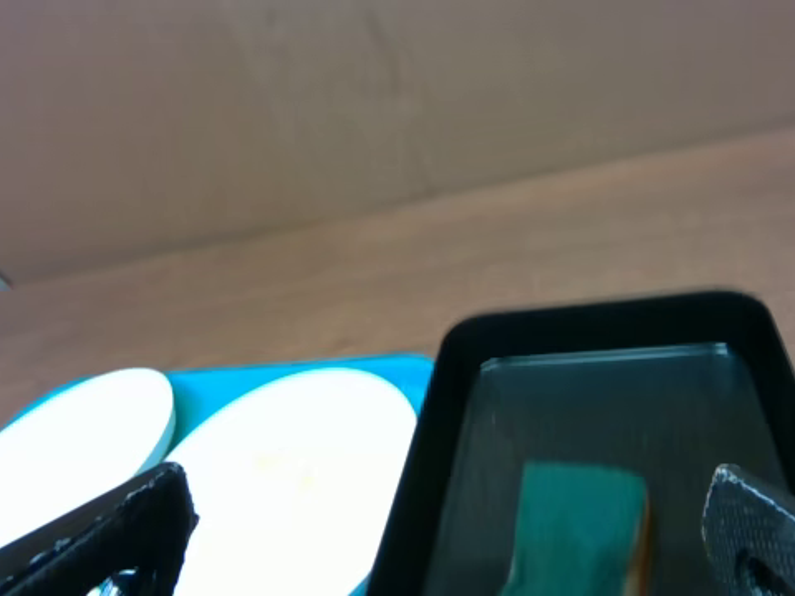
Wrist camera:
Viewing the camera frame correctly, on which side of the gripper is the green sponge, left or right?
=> right
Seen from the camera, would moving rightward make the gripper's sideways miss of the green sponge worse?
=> no
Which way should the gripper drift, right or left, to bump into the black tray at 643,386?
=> right
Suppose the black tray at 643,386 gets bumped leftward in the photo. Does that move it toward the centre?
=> yes
